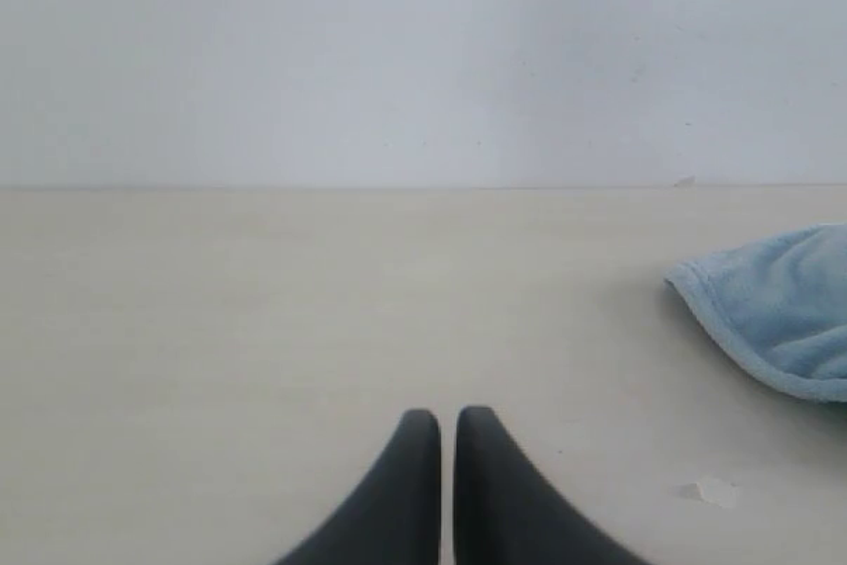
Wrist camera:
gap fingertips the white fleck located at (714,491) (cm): 28.1
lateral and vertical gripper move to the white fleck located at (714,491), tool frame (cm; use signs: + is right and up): 13.6, -14.2
